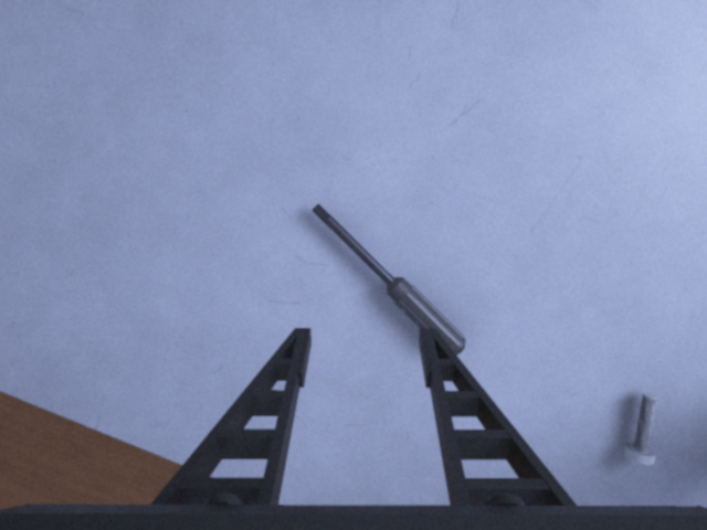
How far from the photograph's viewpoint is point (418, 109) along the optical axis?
0.27m

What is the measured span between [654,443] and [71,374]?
1.183 feet

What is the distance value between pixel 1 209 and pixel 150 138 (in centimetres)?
10.4

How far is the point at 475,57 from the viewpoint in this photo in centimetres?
25.8

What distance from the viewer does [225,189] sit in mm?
281

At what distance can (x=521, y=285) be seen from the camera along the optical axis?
0.27 metres

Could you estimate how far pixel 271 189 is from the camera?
10.97 inches

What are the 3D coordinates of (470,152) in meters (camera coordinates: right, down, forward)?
(0.065, -0.063, 0.265)

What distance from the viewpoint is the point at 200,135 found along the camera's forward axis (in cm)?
27.8

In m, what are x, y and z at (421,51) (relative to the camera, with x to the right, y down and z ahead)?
(0.037, -0.117, 0.260)

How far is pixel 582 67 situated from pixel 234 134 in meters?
0.20

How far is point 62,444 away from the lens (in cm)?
100.7

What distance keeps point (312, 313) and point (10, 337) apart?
193 millimetres

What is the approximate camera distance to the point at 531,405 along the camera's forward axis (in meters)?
0.28
